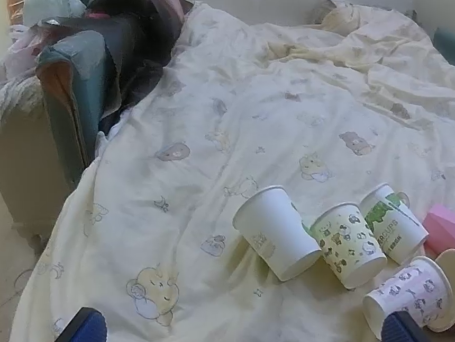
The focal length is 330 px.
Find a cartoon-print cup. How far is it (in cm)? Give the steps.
Pixel: (348, 246)
Opposite edges: (324, 259), (372, 231)
Span in pixels = sqrt((372 - 324)^2 + (259 - 231)^2) = 56 px
Physical span ≈ 5.8 cm
Distance from the camera = focal length * physical span / span in pixels = 330 * 5.8 / 56 = 34.2 cm
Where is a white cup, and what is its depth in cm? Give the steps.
Pixel: (276, 233)
Opposite edges: (256, 252), (299, 214)
Span in pixels = sqrt((299 - 256)^2 + (252 - 214)^2) = 57 px
Physical span ≈ 5.9 cm
Distance from the camera = focal length * physical span / span in pixels = 330 * 5.9 / 57 = 34.2 cm
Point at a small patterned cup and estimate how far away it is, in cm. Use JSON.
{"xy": [406, 298], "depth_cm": 26.3}
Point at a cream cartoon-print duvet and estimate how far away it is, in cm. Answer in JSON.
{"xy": [294, 133], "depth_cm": 57.6}
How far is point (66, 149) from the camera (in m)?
0.516
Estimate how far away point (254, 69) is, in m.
0.842
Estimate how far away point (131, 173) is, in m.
0.406
